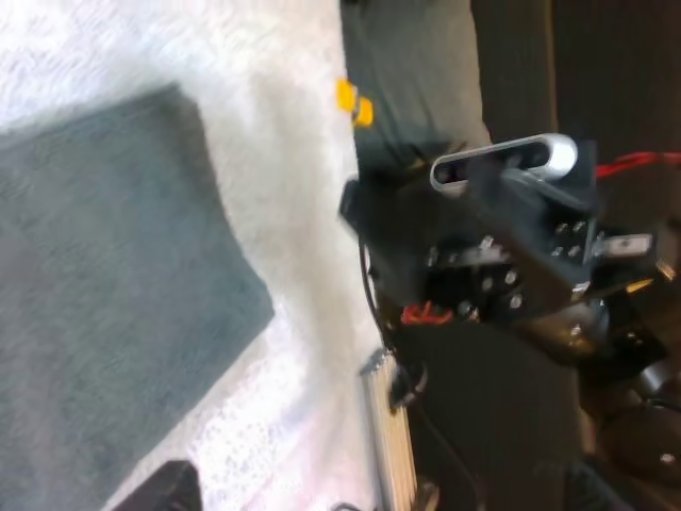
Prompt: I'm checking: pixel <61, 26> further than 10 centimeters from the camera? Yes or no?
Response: Yes.

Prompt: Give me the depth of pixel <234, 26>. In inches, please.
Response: 15.9 inches.

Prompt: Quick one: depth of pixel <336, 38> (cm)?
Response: 58.2 centimeters.

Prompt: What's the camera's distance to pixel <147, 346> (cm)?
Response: 30.9 centimeters.

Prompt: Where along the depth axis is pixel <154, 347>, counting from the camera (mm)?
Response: 314 millimeters.

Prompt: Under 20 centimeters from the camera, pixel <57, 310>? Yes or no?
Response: No.

